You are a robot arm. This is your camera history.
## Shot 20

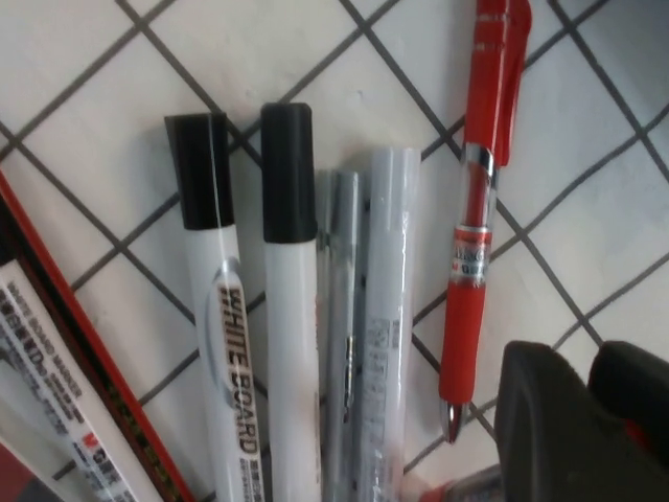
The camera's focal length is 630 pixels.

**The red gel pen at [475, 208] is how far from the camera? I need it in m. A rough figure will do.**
0.19 metres

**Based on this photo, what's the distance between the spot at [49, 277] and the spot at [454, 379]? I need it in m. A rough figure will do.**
0.13 metres

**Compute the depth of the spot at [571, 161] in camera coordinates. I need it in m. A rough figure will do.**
0.20 metres

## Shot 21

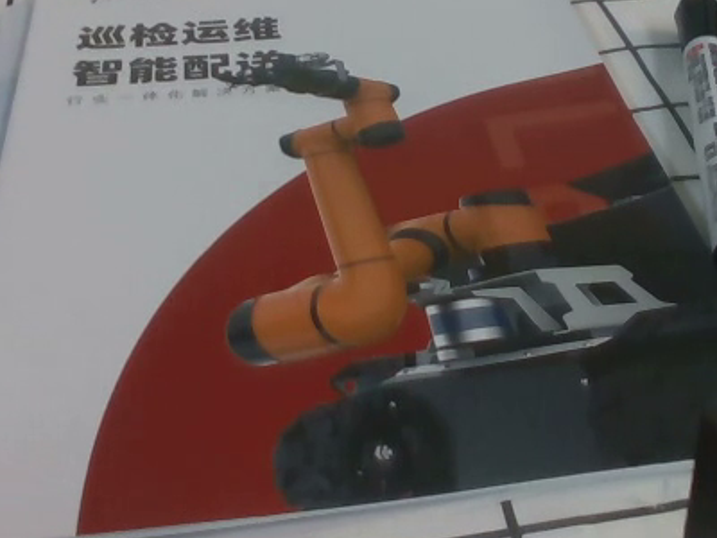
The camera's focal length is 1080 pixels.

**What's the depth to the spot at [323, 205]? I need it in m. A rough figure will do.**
0.35 metres

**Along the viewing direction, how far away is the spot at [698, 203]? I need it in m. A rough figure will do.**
0.34 metres

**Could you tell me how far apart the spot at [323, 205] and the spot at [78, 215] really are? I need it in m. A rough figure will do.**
0.08 metres

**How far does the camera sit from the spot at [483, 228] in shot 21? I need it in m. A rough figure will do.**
0.34 metres

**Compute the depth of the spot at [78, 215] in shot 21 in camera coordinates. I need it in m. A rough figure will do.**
0.35 metres

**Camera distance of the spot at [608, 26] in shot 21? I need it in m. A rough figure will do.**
0.43 metres

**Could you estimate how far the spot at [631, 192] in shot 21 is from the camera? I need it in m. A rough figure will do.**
0.35 metres

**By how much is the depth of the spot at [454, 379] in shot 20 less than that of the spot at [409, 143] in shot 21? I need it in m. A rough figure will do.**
0.17 metres

